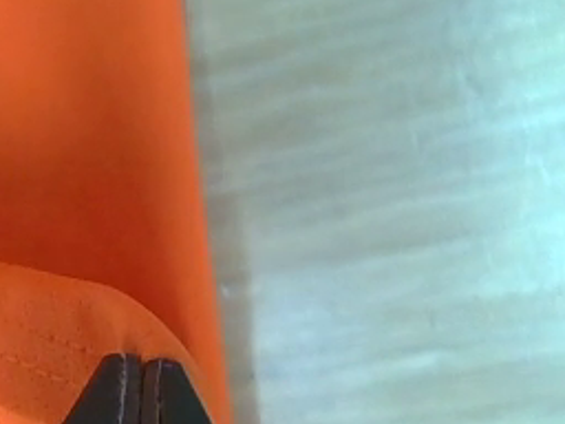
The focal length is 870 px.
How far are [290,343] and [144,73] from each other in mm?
78

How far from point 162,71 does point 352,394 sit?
0.316ft

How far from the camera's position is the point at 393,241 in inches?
8.55

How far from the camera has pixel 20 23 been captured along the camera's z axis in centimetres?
19.8

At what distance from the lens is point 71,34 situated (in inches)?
7.82

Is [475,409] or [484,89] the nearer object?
[484,89]

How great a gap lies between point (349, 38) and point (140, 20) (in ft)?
0.16

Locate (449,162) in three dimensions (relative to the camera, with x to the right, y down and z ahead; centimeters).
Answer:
(3.8, -1.1, 21.2)

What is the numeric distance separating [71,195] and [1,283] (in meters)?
0.04

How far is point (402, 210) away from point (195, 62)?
61mm

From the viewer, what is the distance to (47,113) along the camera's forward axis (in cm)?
20.3

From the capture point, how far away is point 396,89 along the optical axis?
20.7 centimetres

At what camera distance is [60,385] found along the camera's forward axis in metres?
0.17

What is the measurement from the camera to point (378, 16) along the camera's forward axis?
0.666ft

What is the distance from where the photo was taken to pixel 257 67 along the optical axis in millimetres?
206

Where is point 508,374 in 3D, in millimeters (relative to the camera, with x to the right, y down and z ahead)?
(57, 41, 227)

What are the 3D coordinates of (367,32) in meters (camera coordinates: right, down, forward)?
(0.019, -0.041, 0.204)

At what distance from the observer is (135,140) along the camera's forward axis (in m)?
0.20

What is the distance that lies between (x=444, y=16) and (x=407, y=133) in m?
0.03
